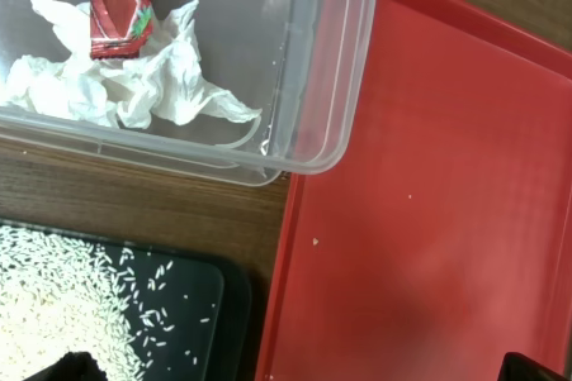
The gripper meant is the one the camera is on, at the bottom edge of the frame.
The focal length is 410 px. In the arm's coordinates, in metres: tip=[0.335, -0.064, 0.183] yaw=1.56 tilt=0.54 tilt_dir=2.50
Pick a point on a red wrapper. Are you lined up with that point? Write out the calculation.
Red wrapper: at (130, 19)
Where the gripper would land: (203, 270)
Error right in the image: about -0.043 m
Error up in the image: about 0.134 m
Image right, in the arm's axes = (cos(yaw), sin(yaw)) = (cos(1.56), sin(1.56)) = (0.011, 1.000)
Image up, in the arm's axes = (-sin(yaw), cos(yaw)) = (-1.000, 0.011)
Move = error right * image right + error up * image up = -0.043 * (0.011, 1.000) + 0.134 * (-1.000, 0.011) = (-0.134, -0.042) m
Goal = tip + move = (0.335, -0.064) + (-0.134, -0.042) = (0.201, -0.106) m
Length of the move = sqrt((-0.134)^2 + (-0.042)^2) = 0.140 m
Lined up (within 0.02 m)? 0.140 >= 0.02, so no
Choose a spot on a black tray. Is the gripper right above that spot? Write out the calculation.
Black tray: at (206, 279)
Where the gripper would land: (203, 270)
Error right in the image: about 0.002 m
Error up in the image: about -0.006 m
Image right, in the arm's axes = (cos(yaw), sin(yaw)) = (cos(1.56), sin(1.56)) = (0.011, 1.000)
Image up, in the arm's axes = (-sin(yaw), cos(yaw)) = (-1.000, 0.011)
Move = error right * image right + error up * image up = 0.002 * (0.011, 1.000) + (-0.006) * (-1.000, 0.011) = (0.006, 0.002) m
Goal = tip + move = (0.335, -0.064) + (0.006, 0.002) = (0.341, -0.062) m
Length of the move = sqrt(0.006^2 + 0.002^2) = 0.006 m
Lined up (within 0.02 m)? 0.006 < 0.02, so yes
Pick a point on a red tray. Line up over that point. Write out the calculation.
Red tray: at (429, 266)
Where the gripper would land: (203, 270)
Error right in the image: about 0.183 m
Error up in the image: about -0.003 m
Image right, in the arm's axes = (cos(yaw), sin(yaw)) = (cos(1.56), sin(1.56)) = (0.011, 1.000)
Image up, in the arm's axes = (-sin(yaw), cos(yaw)) = (-1.000, 0.011)
Move = error right * image right + error up * image up = 0.183 * (0.011, 1.000) + (-0.003) * (-1.000, 0.011) = (0.005, 0.183) m
Goal = tip + move = (0.335, -0.064) + (0.005, 0.183) = (0.340, 0.119) m
Length of the move = sqrt(0.005^2 + 0.183^2) = 0.183 m
Already lined up (within 0.02 m)? 0.183 >= 0.02, so no
